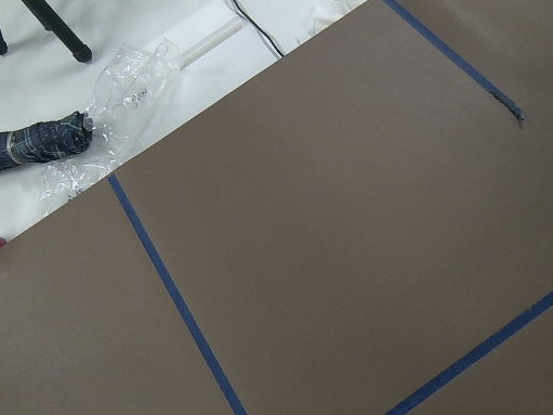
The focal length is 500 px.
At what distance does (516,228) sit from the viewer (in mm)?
475

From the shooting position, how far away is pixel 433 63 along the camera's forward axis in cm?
57.5

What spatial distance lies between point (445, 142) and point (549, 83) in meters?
0.127

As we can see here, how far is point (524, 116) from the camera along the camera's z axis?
0.521 metres

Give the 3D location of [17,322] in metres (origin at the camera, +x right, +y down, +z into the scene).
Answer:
(-0.287, 0.127, 0.562)

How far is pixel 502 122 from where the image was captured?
52.4cm

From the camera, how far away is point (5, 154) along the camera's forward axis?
75.9 centimetres

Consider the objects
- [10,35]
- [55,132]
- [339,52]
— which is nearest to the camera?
[339,52]

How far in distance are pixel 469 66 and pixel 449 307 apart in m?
0.275

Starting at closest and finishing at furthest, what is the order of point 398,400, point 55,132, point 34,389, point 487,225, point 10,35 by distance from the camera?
point 398,400 → point 487,225 → point 34,389 → point 55,132 → point 10,35

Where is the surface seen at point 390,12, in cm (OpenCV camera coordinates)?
(13.9, -23.8, 62.0)

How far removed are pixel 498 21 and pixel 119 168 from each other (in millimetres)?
477

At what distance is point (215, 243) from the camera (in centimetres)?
54.5

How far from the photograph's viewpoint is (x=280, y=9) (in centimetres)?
80.7

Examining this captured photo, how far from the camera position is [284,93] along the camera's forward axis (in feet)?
1.990

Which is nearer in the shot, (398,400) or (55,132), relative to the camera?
(398,400)

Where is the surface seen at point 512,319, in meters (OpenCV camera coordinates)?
(0.212, 0.100, 0.443)

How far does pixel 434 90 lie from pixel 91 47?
1.979 ft

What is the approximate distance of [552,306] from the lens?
0.439 m

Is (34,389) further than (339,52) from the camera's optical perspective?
No

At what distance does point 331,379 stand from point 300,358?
36mm

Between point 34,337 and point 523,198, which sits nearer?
point 523,198

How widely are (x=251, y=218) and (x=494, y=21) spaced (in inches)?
14.15
